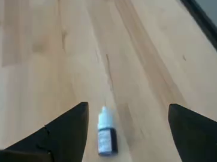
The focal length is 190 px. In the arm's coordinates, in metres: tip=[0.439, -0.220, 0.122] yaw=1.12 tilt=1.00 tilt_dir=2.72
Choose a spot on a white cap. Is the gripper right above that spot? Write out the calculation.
White cap: at (105, 119)
Spot straight below the gripper: (127, 158)
Error right in the image: about -0.021 m
Error up in the image: about 0.033 m
Image right, in the arm's axes = (cos(yaw), sin(yaw)) = (cos(1.12), sin(1.12)) = (0.436, 0.900)
Image up, in the arm's axes = (-sin(yaw), cos(yaw)) = (-0.900, 0.436)
Move = error right * image right + error up * image up = -0.021 * (0.436, 0.900) + 0.033 * (-0.900, 0.436) = (-0.039, -0.005) m
Target = tip + move = (0.439, -0.220) + (-0.039, -0.005) = (0.400, -0.225) m
Distance to move = sqrt((-0.039)^2 + (-0.005)^2) = 0.039 m
Lined up (within 0.02 m)? 0.039 >= 0.02, so no
